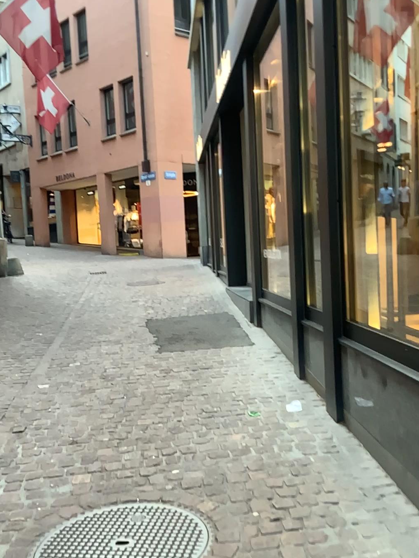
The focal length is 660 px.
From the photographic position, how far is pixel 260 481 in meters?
3.06

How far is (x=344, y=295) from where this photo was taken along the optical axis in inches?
148

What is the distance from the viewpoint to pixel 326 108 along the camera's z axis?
3.76m

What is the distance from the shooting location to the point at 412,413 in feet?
8.90

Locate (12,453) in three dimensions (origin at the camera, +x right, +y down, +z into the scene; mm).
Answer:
(-1093, 967, 3633)

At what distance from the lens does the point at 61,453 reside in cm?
359

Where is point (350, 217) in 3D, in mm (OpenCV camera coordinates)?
(803, -349, 3754)

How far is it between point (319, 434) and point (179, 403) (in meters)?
1.09

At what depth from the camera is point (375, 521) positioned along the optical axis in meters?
2.60

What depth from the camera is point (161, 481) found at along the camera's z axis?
124 inches

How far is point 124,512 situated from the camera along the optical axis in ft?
9.34

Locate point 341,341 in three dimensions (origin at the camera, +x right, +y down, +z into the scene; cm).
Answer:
(74, 35, 370)

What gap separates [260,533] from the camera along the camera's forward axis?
2.56 meters
